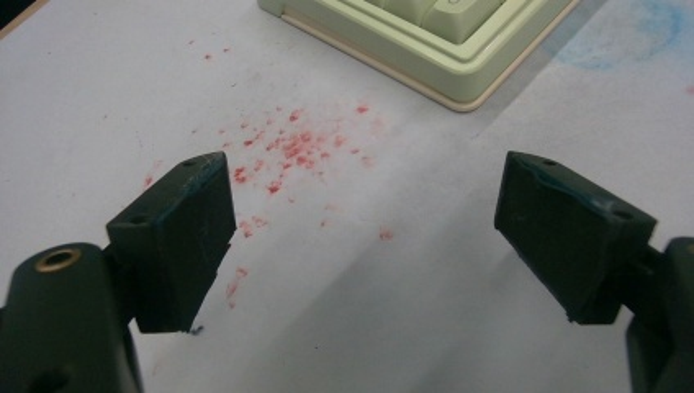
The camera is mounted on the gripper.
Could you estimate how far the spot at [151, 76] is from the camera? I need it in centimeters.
21.2 cm

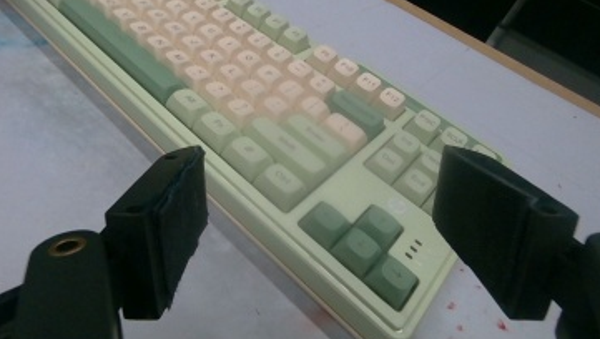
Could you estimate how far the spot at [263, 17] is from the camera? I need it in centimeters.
26.7 cm

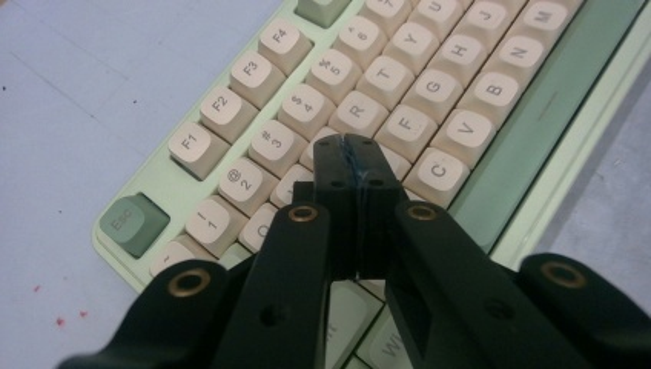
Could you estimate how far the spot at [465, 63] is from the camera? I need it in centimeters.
12.6 cm

